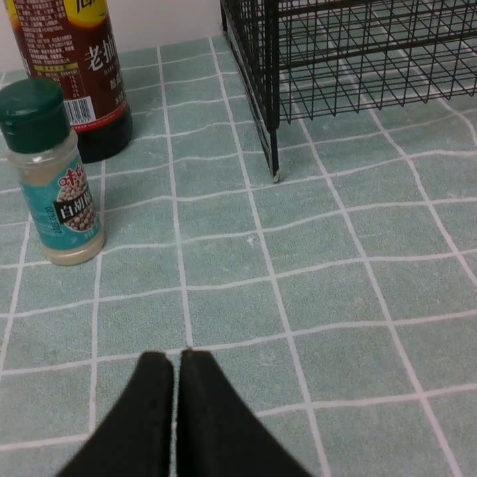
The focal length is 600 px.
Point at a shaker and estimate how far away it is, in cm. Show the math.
Pixel: (53, 173)
Opposite edges: (19, 81), (81, 263)
Size in pixels = sqrt((81 - 19)**2 + (263 - 81)**2) = 192 px
True size ~ 10.6 cm
Distance = focal length * true size / size in pixels = 600 * 10.6 / 192 = 33.1 cm
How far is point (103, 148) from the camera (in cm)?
42.2
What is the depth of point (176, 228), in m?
0.36
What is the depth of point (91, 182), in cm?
41.0
